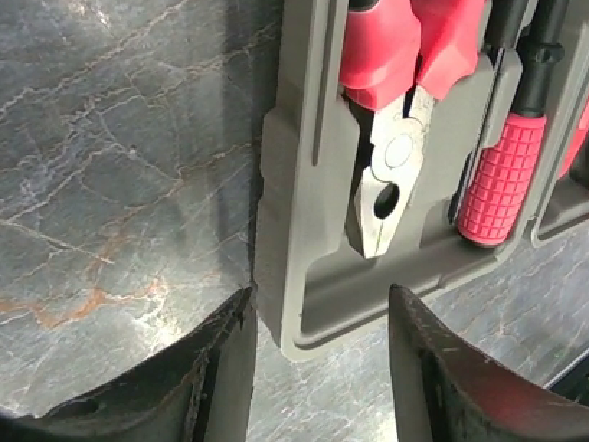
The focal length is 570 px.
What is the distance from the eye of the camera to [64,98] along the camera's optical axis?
0.396ft

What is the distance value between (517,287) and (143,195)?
0.811 feet

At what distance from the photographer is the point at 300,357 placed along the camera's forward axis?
0.581 feet

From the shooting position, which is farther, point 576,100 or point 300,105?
point 576,100

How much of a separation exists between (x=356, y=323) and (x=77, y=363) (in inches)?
3.42

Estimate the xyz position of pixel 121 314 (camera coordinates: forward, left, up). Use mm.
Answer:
(159, 48, -26)

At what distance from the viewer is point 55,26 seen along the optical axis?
4.44 inches

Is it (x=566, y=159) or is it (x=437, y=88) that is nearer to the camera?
(x=437, y=88)

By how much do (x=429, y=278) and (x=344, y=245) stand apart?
0.133 feet

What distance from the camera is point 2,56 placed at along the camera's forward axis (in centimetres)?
11.0

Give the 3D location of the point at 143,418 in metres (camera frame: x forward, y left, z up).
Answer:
(0.064, 0.017, -0.022)

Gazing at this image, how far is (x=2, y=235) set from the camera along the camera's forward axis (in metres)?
0.128

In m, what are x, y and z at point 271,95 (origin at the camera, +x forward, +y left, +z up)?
(0.152, 0.006, 0.033)

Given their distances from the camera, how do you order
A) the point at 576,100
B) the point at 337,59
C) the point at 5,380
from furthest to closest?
the point at 576,100 → the point at 5,380 → the point at 337,59

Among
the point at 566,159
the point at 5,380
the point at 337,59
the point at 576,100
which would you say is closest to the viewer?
the point at 337,59

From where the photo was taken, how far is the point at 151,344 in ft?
0.562

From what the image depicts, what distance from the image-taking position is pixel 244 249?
17.4cm

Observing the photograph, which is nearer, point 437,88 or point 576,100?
point 437,88

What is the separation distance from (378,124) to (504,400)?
0.302 ft

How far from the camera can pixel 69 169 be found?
129 mm

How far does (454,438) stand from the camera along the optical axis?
68 millimetres

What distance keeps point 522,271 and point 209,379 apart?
0.268 meters

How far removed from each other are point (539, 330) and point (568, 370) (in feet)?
0.460
